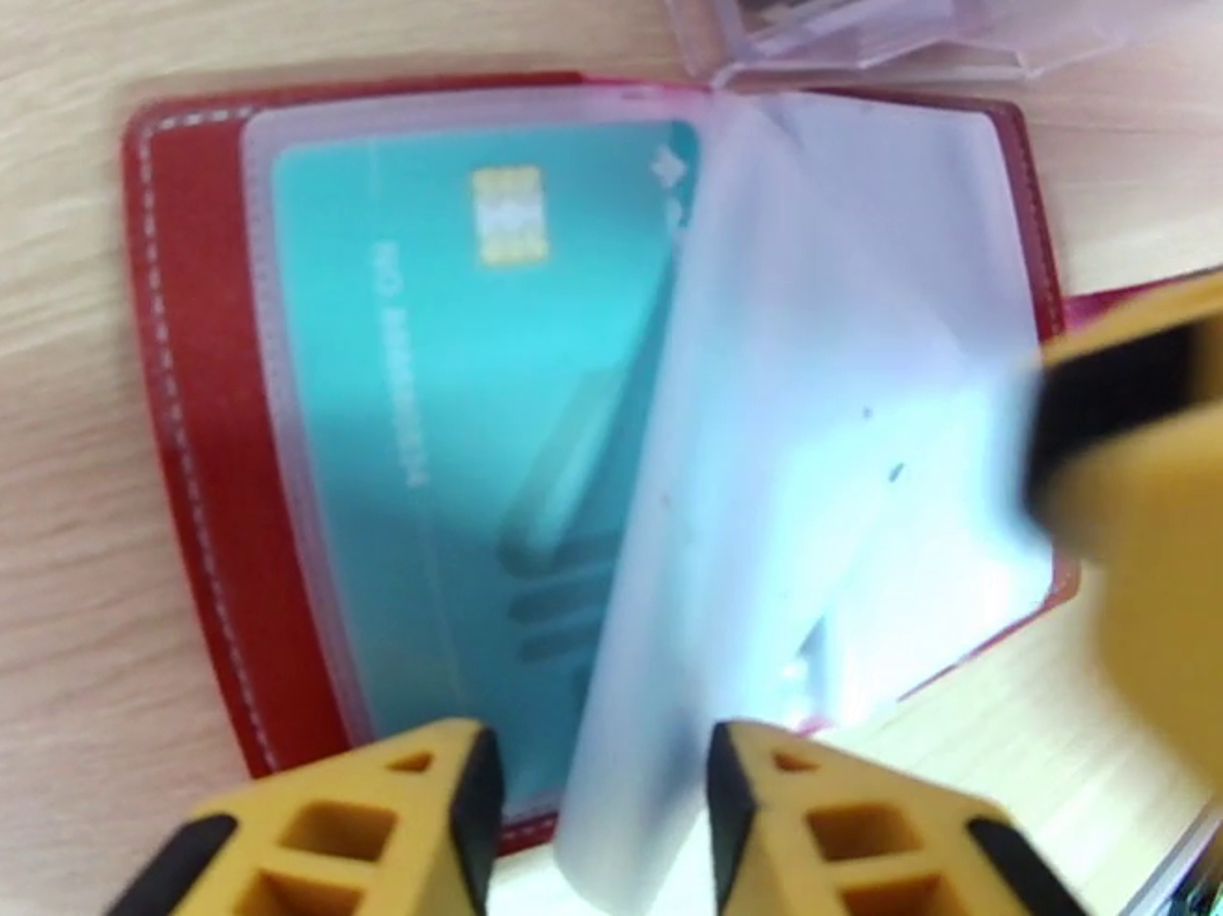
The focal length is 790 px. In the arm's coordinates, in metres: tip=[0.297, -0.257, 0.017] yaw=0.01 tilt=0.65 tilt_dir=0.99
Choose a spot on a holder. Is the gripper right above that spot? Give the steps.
Holder: pixel (183, 343)
Spot straight below the gripper: (586, 730)
Error right in the picture ≈ -0.050 m
Error up in the picture ≈ 0.049 m
Picture right, in the arm's axes = (cos(yaw), sin(yaw)) = (cos(0.01), sin(0.01)) = (1.000, 0.010)
Picture up, in the arm's axes = (-sin(yaw), cos(yaw)) = (-0.010, 1.000)
Move = error right * picture right + error up * picture up = -0.050 * (1.000, 0.010) + 0.049 * (-0.010, 1.000) = (-0.050, 0.049) m
New position = tip + move = (0.297, -0.257) + (-0.050, 0.049) = (0.247, -0.208) m
Distance to move = sqrt((-0.050)^2 + 0.049^2) = 0.070 m
Lined up (within 0.02 m)? 0.070 >= 0.02, so no
